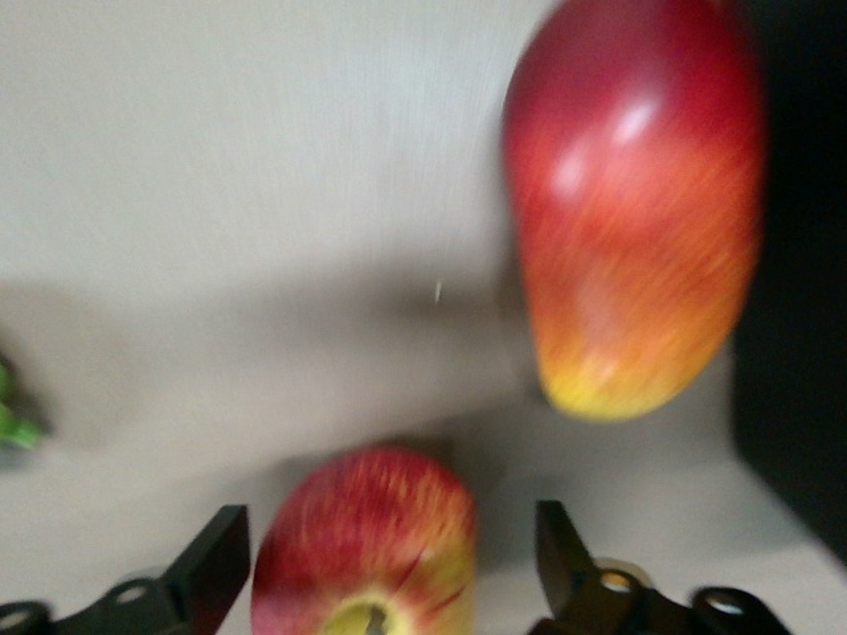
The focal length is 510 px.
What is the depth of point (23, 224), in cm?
16.8
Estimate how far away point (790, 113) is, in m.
0.136
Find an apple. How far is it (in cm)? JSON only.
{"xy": [364, 543], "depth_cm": 13.8}
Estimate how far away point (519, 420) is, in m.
0.188
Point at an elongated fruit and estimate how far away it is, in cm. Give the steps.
Pixel: (634, 199)
Edges: (511, 210), (762, 210)
Span in pixels = 762 − 511 = 251 px
Actual span ≈ 6.2 cm
Distance = focal length × actual span / span in pixels = 510 × 6.2 / 251 = 12.6 cm
